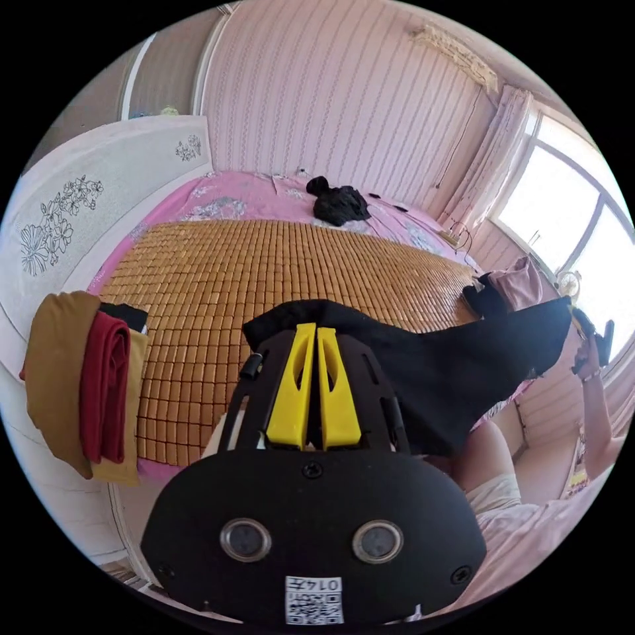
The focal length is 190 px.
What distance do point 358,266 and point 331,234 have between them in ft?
0.729

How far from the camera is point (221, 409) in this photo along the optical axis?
0.925 ft

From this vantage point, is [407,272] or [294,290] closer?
[294,290]

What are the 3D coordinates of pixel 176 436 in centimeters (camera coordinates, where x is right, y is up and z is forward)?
(-25.1, -19.7, 22.9)

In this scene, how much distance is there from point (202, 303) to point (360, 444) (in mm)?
466

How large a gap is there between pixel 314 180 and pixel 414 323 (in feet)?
3.643

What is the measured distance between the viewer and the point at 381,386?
7.9 centimetres

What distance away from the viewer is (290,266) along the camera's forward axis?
0.545 metres

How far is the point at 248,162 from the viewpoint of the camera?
1.203m

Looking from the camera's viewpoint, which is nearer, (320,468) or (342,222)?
(320,468)

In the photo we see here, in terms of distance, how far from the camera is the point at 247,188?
946 mm

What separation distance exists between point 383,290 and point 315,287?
0.237 m

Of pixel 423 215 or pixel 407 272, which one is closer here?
pixel 407 272

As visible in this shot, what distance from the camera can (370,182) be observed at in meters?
1.507

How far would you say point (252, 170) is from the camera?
126.8 centimetres

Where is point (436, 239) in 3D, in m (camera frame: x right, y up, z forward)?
(0.864, 0.618, 1.147)

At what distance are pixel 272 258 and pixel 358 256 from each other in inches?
12.63

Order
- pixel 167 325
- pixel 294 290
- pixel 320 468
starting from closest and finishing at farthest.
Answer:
pixel 320 468 → pixel 167 325 → pixel 294 290

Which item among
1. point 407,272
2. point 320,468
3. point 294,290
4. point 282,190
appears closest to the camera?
point 320,468

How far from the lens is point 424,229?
120.8 cm

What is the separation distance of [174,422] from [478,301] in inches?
41.20

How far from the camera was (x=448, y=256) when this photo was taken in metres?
1.011

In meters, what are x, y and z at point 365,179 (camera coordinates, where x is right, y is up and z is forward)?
(0.436, 1.402, 1.476)
